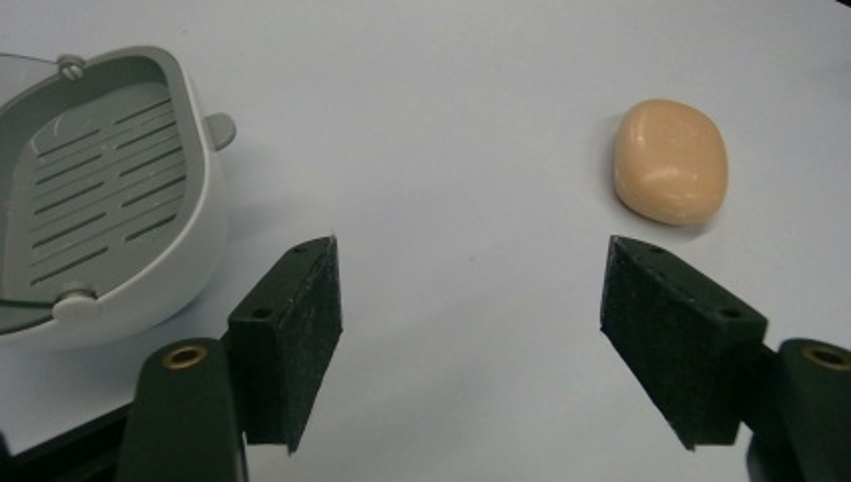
Jaw opening for the soap bar? Answer: Approx. 5.6 cm.
